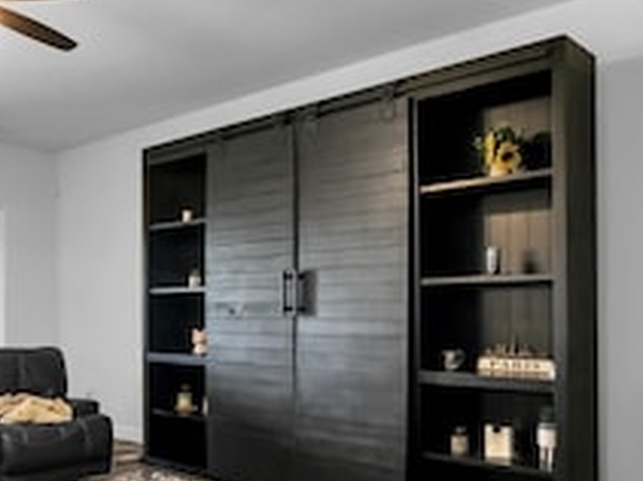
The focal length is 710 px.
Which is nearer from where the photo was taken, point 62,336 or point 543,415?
point 543,415

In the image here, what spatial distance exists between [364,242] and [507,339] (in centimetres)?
95

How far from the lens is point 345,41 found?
4386 mm

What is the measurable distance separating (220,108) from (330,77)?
3.84ft

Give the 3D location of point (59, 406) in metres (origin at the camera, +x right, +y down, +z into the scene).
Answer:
(-1.79, 1.15, 4.77)

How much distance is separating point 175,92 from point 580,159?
10.3ft

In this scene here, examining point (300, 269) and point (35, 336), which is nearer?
point (300, 269)

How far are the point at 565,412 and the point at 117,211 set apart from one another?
4.59 m

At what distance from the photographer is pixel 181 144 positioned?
16.7 ft

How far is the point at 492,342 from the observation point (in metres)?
3.91

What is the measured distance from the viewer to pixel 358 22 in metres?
4.11

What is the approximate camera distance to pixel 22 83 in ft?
16.8

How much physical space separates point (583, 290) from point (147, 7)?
2.68m

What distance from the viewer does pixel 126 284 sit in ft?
20.8

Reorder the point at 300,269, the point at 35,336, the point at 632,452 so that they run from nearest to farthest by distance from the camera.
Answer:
the point at 632,452 → the point at 300,269 → the point at 35,336

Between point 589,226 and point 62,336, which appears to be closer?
point 589,226

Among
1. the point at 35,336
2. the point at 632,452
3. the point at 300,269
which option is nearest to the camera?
the point at 632,452

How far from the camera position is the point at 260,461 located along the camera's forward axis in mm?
4391

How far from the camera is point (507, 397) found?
12.6 ft

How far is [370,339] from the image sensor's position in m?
3.90

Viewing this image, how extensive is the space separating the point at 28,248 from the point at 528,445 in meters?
5.19

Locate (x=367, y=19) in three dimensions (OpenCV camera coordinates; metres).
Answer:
(0.25, -1.22, 4.07)

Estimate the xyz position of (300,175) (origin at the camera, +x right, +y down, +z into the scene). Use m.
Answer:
(-0.13, -0.38, 4.35)
